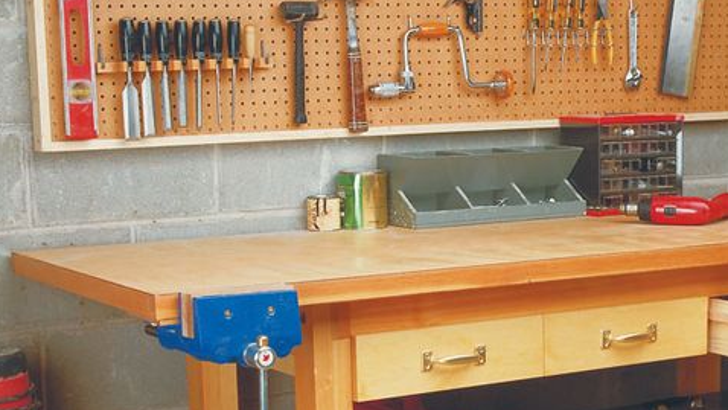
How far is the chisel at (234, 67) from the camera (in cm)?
328.5
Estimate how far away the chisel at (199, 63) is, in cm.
325.4
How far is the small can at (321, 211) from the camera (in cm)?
344.3
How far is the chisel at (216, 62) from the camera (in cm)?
326.4
